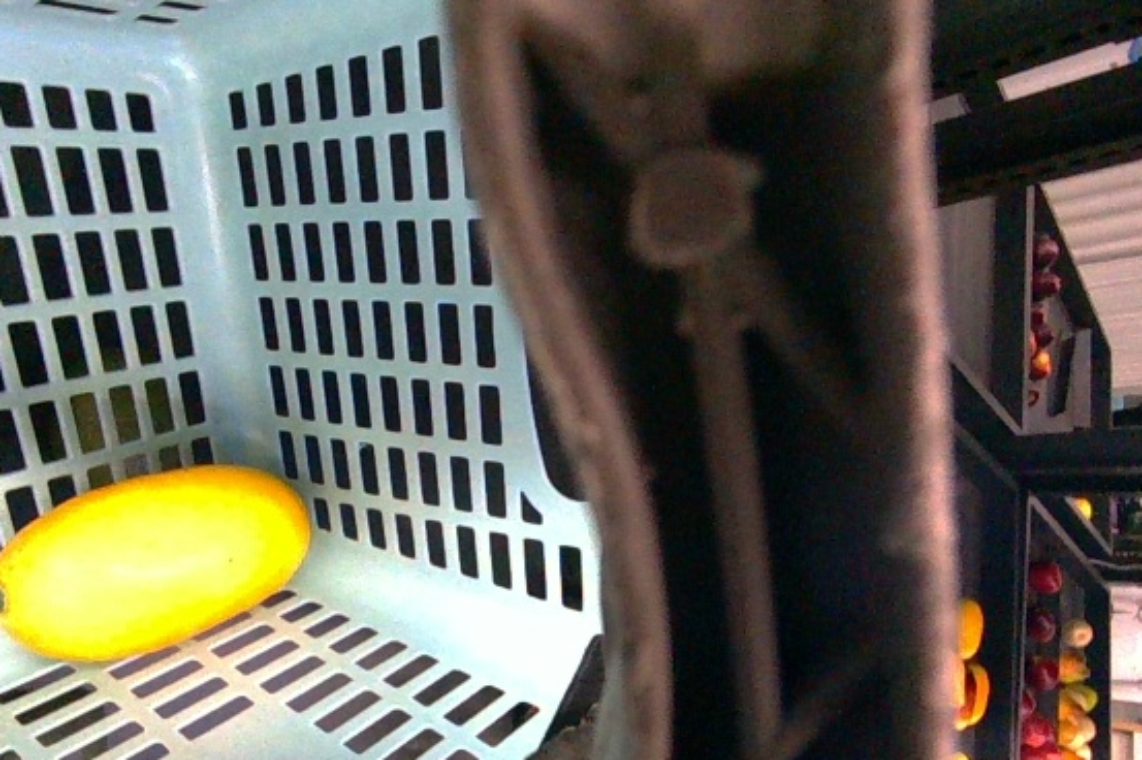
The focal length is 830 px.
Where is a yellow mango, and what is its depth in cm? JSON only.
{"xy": [147, 560], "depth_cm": 27.8}
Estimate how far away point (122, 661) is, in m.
0.291
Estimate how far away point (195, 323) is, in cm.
30.6
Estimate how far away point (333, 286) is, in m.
0.292
